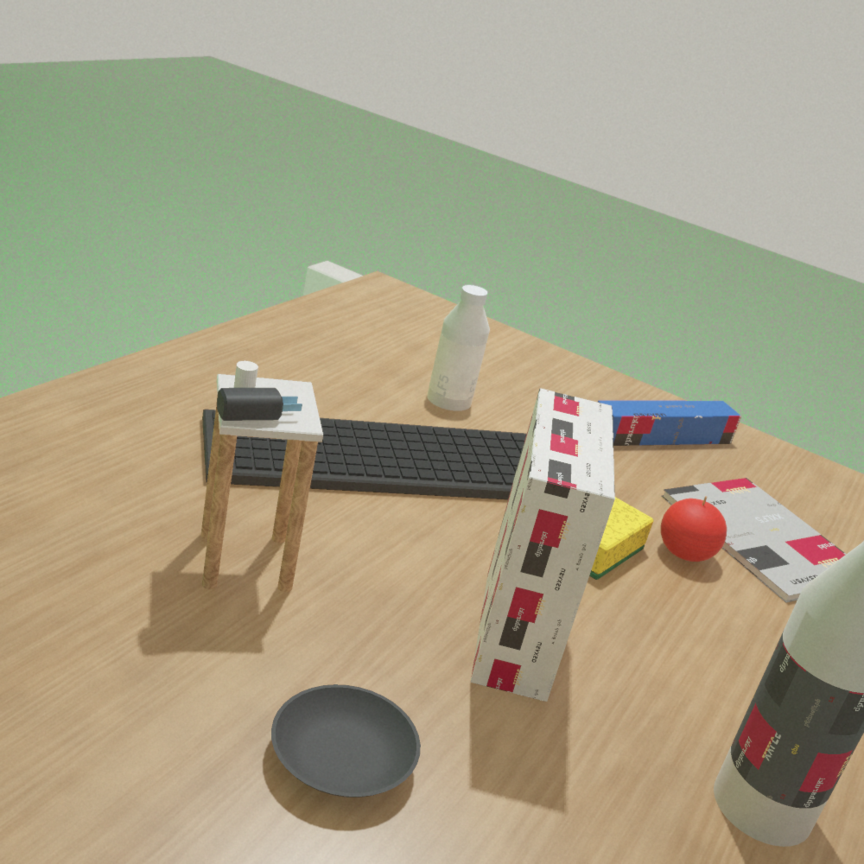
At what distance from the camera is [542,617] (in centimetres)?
82.2

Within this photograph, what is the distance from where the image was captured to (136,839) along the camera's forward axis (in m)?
0.668

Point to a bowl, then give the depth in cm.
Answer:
(346, 740), 77.2 cm

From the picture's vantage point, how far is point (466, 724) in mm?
818

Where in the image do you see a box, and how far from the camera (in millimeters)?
(546, 544), 793 millimeters

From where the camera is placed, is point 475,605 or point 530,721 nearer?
point 530,721

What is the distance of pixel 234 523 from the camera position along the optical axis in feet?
3.248

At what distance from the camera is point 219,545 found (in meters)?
0.879

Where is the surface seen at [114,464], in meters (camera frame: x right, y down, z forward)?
(-0.311, 0.032, 1.036)

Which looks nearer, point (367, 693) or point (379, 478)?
point (367, 693)

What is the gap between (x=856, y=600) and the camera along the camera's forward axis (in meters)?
0.689

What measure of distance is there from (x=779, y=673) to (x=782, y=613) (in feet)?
1.072

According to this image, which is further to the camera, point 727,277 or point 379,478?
point 727,277

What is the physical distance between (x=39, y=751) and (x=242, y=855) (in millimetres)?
159

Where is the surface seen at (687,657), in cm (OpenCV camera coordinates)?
(23.0, 20.3, 95.1)

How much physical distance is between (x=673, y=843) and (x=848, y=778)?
19.1 cm

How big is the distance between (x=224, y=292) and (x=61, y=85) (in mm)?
2604

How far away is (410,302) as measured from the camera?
1.576m

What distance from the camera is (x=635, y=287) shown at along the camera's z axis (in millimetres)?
4353
